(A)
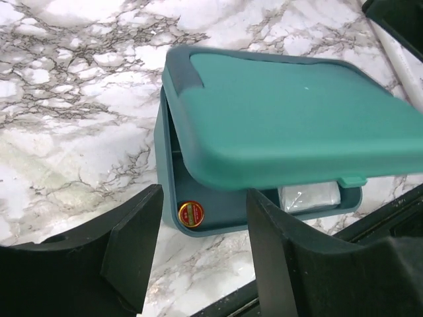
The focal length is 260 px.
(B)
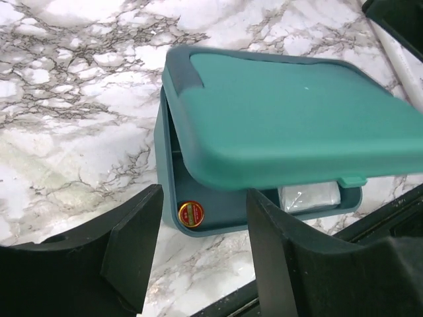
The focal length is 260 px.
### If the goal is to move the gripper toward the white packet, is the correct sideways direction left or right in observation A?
Right.

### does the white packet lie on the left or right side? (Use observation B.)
Right.

